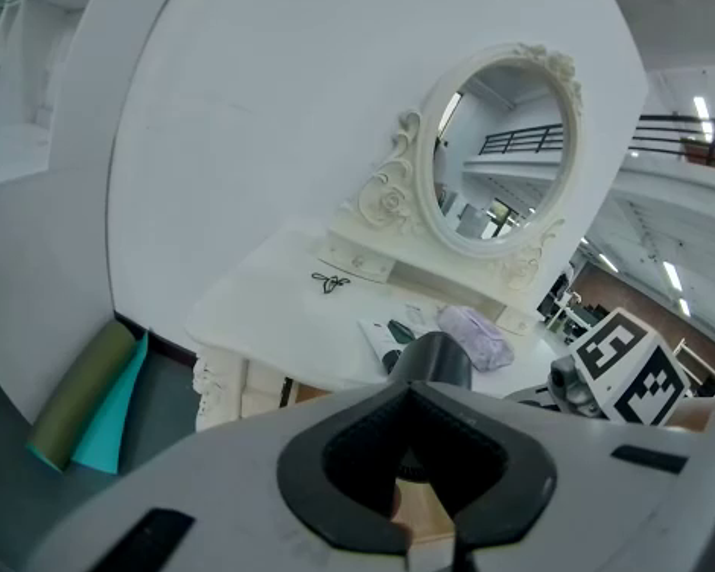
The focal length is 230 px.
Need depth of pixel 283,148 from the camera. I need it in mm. ~543 millimetres
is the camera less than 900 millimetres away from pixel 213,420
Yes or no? yes
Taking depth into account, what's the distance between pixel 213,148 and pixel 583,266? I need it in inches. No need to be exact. ~306 inches
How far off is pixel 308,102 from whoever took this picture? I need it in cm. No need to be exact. ~49 centimetres
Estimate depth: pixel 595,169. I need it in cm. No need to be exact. ~48 centimetres
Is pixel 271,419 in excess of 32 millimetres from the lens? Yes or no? yes
